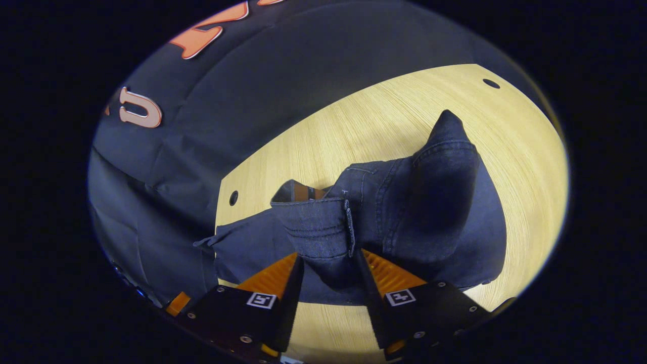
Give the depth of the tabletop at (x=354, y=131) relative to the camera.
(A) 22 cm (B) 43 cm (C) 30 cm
(C) 30 cm

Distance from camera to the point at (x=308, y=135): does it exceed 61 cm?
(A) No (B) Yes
(A) No

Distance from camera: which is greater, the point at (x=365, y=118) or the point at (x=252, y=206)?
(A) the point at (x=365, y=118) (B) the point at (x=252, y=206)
(B) the point at (x=252, y=206)

